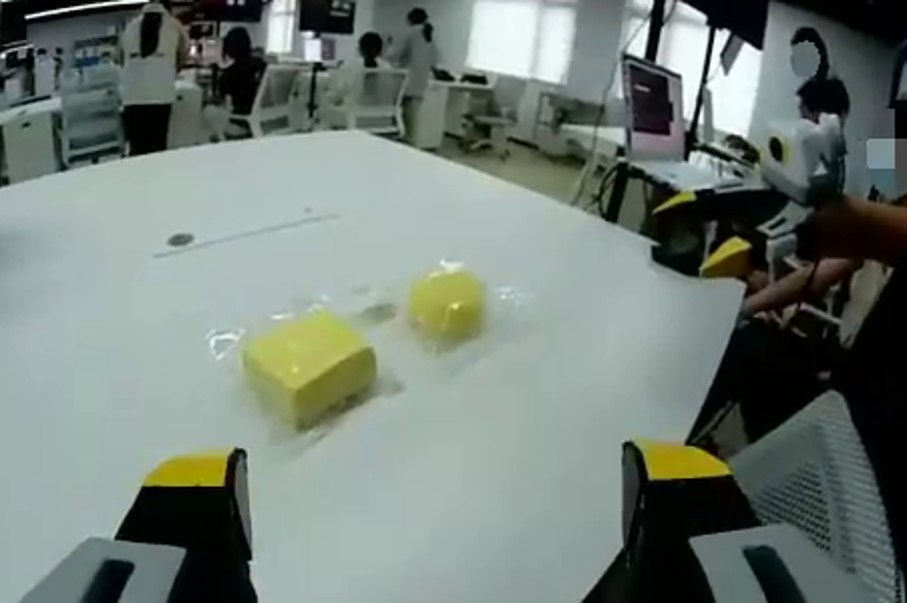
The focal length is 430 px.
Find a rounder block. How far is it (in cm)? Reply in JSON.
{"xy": [449, 302], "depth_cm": 40.9}
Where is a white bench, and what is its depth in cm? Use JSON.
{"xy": [89, 354], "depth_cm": 29.5}
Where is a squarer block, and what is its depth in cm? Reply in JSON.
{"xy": [310, 366], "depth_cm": 29.4}
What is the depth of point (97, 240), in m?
0.48
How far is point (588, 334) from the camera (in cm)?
44.4
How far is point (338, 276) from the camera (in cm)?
49.4
